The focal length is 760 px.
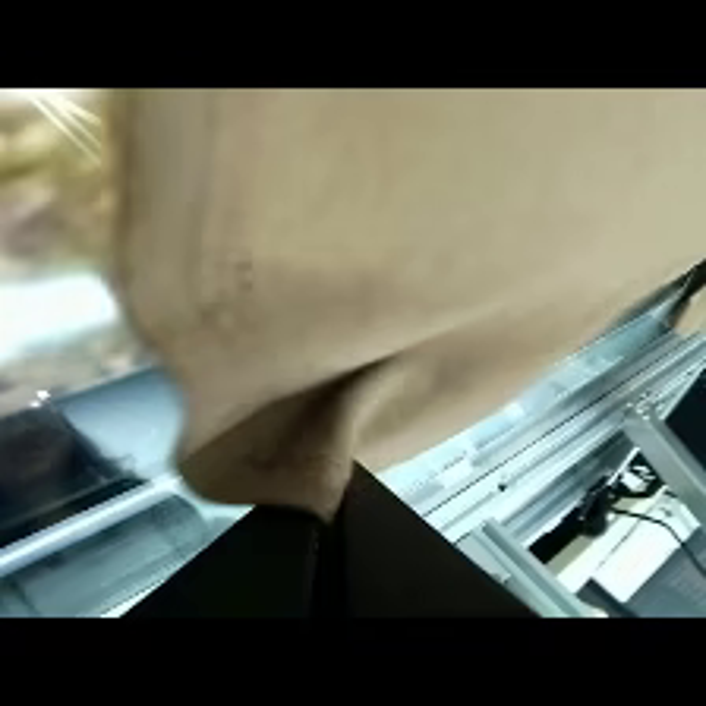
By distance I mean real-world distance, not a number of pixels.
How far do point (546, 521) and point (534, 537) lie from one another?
1.7 cm

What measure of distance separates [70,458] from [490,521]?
277 mm

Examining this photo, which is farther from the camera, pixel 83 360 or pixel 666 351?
pixel 666 351

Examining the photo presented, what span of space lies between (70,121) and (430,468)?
0.924 ft

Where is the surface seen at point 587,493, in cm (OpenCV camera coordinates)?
(21.8, 10.8, 63.8)

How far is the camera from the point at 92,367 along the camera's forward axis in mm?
182

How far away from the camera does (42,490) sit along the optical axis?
0.659ft

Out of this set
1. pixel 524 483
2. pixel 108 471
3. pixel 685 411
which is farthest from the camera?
pixel 685 411

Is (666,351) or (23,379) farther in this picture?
(666,351)

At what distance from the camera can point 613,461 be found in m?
0.629

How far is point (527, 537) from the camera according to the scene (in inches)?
23.49

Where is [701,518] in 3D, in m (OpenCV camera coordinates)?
(0.229, 0.094, 0.465)

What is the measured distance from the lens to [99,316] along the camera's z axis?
171 mm

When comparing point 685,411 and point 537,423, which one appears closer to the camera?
point 537,423

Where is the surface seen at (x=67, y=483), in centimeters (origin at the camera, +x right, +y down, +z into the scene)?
(-7.1, 3.2, 20.6)

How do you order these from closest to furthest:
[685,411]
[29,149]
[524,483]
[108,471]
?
1. [29,149]
2. [108,471]
3. [524,483]
4. [685,411]

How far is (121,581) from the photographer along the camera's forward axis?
257 mm

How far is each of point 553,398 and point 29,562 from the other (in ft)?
1.068

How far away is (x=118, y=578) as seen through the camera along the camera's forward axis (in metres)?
0.254

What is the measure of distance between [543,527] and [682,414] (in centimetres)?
15.3

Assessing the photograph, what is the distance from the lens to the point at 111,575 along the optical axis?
25.1cm

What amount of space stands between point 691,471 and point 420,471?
219 mm

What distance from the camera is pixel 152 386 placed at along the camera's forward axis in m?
0.201
